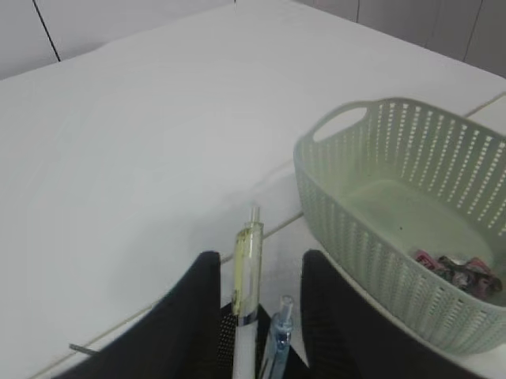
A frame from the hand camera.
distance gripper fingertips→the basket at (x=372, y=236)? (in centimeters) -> 16.3
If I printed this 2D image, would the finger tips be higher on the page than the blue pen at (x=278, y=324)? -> yes
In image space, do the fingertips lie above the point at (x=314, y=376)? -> yes
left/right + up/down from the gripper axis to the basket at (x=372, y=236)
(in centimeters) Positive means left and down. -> (-7.7, +5.9)
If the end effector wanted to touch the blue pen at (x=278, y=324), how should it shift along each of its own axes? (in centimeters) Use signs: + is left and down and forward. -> (-1.0, +6.3, +5.1)
